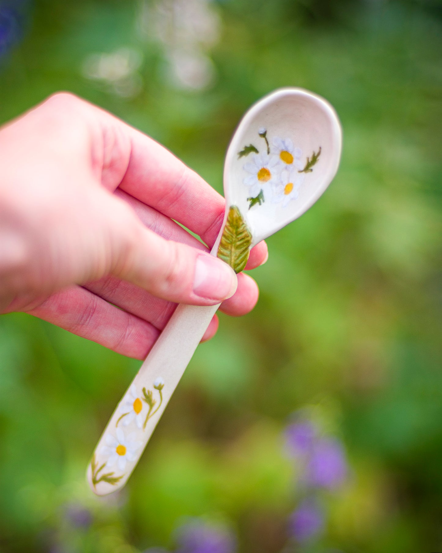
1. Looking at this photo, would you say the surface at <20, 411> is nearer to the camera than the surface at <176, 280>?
no
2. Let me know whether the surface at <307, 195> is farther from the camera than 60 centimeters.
no
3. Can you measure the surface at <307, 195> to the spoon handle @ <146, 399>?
roughly 9.4 centimeters
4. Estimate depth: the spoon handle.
roughly 25.2 centimeters
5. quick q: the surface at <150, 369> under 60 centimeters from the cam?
yes
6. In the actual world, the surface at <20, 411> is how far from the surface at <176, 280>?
roughly 17.6 centimeters
